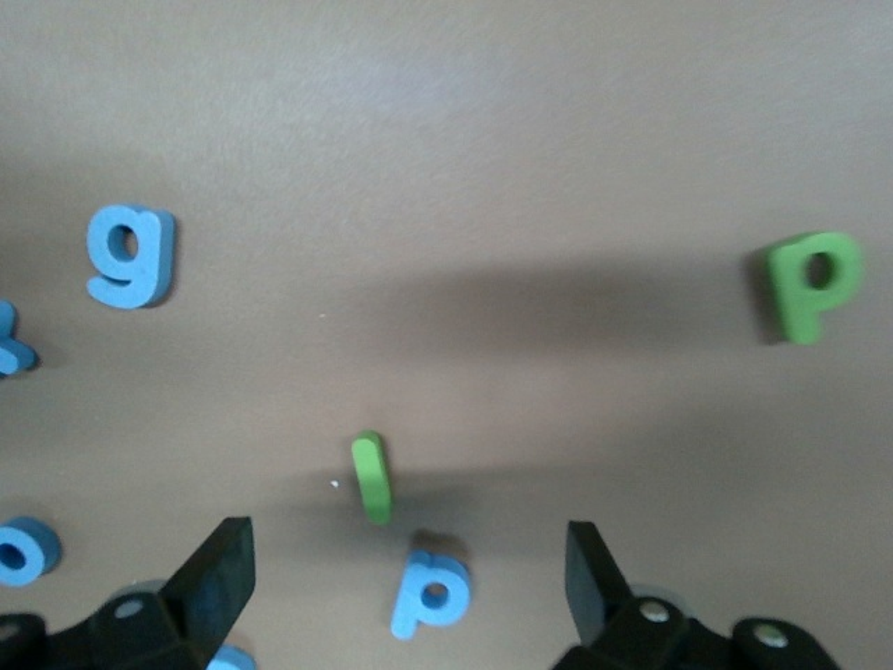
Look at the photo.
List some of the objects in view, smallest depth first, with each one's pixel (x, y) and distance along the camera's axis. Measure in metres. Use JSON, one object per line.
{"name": "green letter p", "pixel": [800, 300], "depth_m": 0.164}
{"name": "blue plastic letter", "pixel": [124, 281], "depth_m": 0.178}
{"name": "blue plastic letter", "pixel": [16, 356], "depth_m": 0.180}
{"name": "blue plastic letter", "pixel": [434, 589], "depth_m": 0.202}

